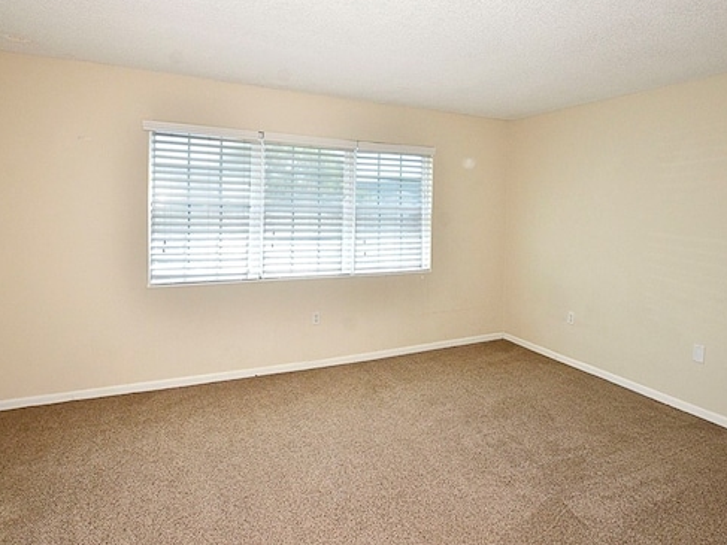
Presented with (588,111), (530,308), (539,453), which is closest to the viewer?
(539,453)

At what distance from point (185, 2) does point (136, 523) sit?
100 inches

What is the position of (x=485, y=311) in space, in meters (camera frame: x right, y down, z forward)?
(1.42, 0.44, 5.11)

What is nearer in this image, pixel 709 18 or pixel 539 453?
pixel 709 18

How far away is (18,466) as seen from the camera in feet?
8.37

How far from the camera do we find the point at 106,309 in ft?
11.3

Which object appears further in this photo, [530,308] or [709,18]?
[530,308]

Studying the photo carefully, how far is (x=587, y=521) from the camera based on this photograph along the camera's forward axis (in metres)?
2.12

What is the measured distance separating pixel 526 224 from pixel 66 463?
447 centimetres

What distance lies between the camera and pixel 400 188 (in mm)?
4428

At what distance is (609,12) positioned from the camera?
2213 millimetres

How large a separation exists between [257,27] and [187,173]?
1406 millimetres

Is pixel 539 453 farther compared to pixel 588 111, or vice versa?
pixel 588 111

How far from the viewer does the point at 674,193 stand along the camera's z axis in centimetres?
341

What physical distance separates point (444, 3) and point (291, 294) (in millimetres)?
2674

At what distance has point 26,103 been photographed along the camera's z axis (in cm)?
310

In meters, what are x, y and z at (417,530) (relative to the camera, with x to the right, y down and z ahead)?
(0.25, 1.18, 2.07)

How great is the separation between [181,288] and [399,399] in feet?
6.48

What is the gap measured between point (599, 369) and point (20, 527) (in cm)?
427

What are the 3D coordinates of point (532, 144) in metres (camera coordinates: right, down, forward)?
(1.83, -1.39, 4.72)

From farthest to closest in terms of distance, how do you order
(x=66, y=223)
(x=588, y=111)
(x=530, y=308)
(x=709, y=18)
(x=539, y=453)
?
(x=530, y=308) → (x=588, y=111) → (x=66, y=223) → (x=539, y=453) → (x=709, y=18)

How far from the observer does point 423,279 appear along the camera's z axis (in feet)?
15.4

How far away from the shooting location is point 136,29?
8.57ft
